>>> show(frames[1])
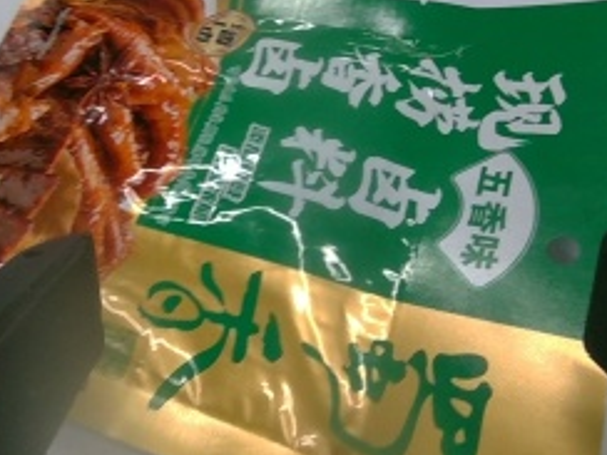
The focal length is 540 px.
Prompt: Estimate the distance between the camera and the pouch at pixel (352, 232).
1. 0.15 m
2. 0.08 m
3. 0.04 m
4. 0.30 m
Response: 1

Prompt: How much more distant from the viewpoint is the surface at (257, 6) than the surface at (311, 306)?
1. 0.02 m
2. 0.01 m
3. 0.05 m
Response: 3

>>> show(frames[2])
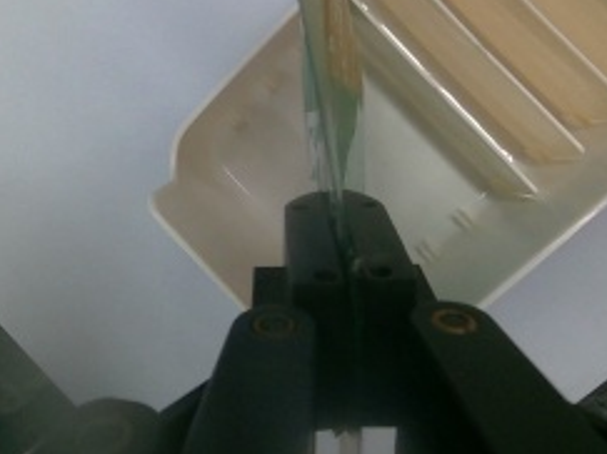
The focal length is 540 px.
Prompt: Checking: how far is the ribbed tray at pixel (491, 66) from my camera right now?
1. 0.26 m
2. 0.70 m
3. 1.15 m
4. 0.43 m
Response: 1

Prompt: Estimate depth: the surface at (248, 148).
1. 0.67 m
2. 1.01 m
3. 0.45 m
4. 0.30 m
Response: 4

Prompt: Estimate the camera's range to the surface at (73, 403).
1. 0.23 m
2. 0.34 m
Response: 2

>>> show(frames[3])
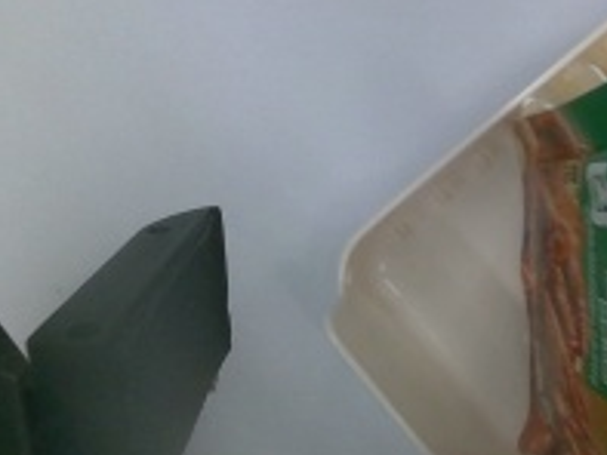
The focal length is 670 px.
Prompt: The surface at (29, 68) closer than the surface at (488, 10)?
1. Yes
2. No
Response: 2

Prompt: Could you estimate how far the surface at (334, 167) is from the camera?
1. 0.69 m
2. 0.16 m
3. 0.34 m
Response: 3

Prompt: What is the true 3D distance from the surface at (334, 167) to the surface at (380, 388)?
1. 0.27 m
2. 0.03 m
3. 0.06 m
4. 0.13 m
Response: 4

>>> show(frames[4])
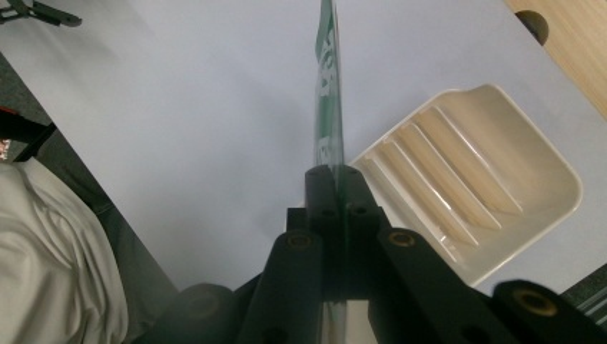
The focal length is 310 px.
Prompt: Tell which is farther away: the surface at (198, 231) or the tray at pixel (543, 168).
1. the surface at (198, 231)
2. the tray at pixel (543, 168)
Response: 1

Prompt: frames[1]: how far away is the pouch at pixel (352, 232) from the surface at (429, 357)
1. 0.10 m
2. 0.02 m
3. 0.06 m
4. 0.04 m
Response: 4

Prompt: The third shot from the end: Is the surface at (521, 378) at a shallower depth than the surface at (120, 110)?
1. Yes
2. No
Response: 1

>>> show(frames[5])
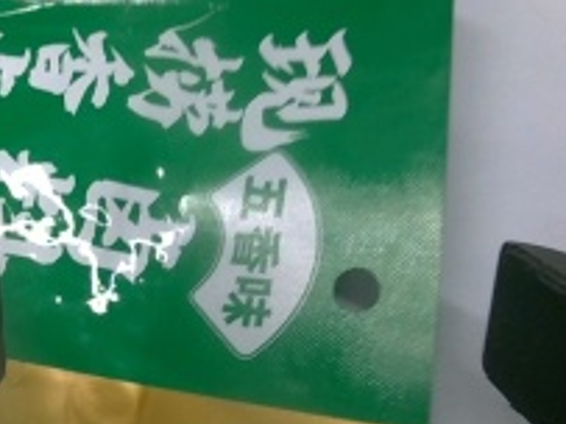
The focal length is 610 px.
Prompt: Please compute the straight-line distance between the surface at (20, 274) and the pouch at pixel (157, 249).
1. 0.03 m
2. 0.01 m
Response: 1

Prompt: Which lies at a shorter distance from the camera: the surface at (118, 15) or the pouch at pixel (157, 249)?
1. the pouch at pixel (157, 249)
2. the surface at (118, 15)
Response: 1

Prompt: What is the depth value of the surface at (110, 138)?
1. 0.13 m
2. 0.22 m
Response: 1

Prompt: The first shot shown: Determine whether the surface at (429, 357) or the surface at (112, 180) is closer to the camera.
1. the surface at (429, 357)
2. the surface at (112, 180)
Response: 1

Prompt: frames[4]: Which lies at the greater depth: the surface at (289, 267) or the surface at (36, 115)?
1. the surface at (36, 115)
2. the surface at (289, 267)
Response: 1

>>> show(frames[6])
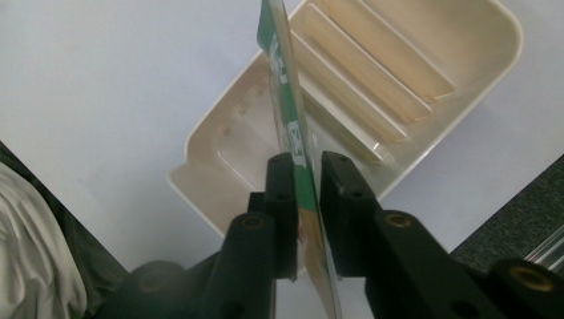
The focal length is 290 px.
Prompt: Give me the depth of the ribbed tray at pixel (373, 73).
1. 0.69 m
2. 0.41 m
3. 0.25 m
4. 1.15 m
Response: 3

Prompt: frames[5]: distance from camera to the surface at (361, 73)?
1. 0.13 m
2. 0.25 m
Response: 1

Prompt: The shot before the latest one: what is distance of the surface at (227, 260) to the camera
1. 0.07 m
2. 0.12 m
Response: 2

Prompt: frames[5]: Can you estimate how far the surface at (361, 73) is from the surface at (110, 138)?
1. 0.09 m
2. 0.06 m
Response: 2

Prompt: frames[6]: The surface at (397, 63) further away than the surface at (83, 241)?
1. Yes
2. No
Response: 2

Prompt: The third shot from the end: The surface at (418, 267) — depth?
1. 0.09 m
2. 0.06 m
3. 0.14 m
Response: 2

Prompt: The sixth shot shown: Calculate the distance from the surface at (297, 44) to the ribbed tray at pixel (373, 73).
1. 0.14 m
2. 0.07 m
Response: 2

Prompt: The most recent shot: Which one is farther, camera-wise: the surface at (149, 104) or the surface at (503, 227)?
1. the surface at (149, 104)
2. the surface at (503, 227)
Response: 2

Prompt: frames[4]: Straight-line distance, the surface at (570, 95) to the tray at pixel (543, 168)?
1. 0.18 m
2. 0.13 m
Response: 2

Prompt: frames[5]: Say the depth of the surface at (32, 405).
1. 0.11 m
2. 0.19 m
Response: 1

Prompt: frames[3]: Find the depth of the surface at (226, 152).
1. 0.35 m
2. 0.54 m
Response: 1

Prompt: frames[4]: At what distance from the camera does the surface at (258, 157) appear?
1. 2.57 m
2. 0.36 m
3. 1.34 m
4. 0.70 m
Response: 2

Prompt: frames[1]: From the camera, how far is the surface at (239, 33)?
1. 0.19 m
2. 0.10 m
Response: 1

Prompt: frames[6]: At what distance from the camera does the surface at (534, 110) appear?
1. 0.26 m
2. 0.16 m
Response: 1

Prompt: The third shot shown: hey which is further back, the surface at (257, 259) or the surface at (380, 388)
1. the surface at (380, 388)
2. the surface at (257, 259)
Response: 2

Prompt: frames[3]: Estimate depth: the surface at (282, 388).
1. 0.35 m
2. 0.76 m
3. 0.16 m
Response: 1

